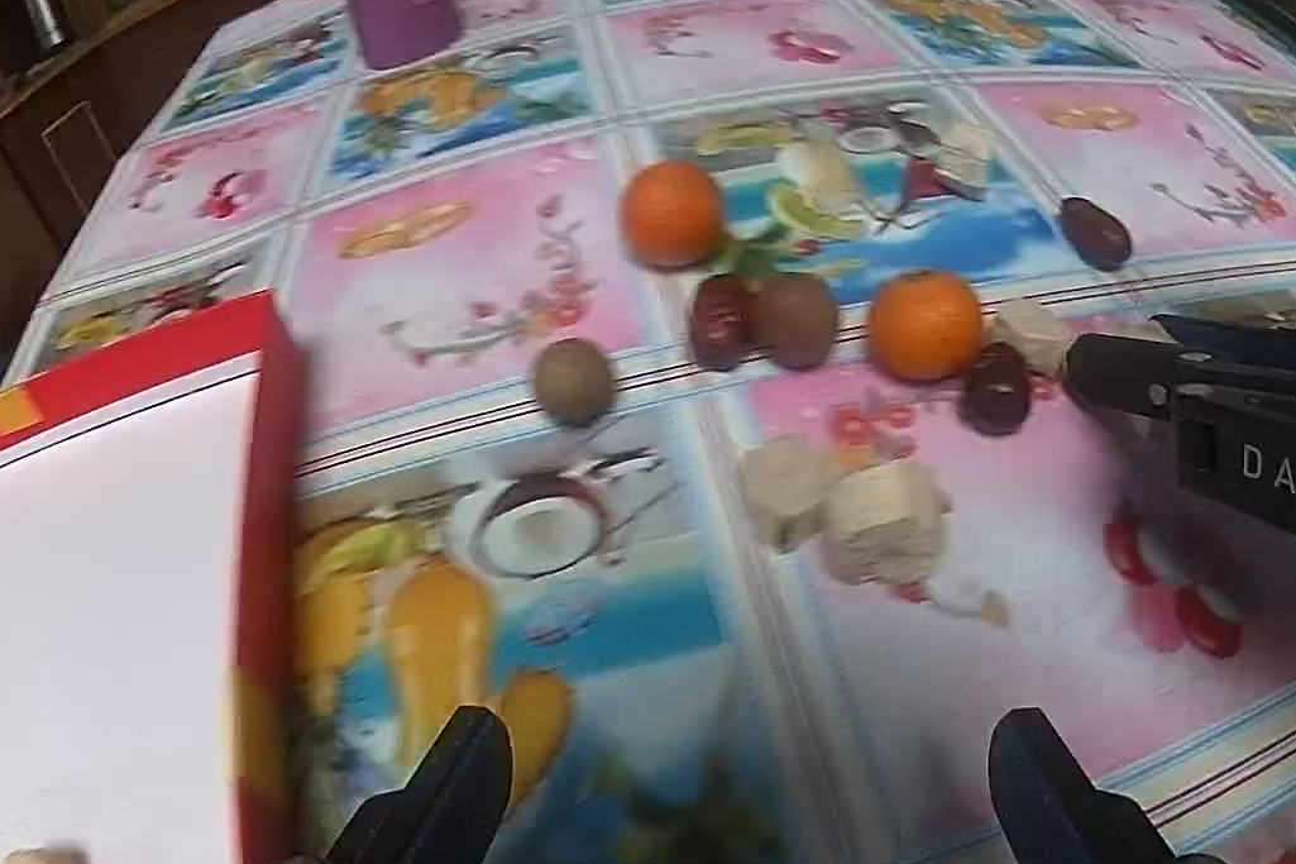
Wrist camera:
- If a hand at the photo's centre retreats from the tall purple flask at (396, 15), does it go right or left?
A) right
B) left
- A
- To push the beige chunk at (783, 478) closer to the tall purple flask, which way in the camera image should the gripper shove it, left or right?
A) left
B) right
- A
- For a time-of-flight sensor at the lens, would the tall purple flask or the beige chunk return its echo later? Select the tall purple flask or the beige chunk.
A) the tall purple flask
B) the beige chunk
- A
- When painting this scene from back to front, would the beige chunk be painted after the tall purple flask?
A) yes
B) no
- A
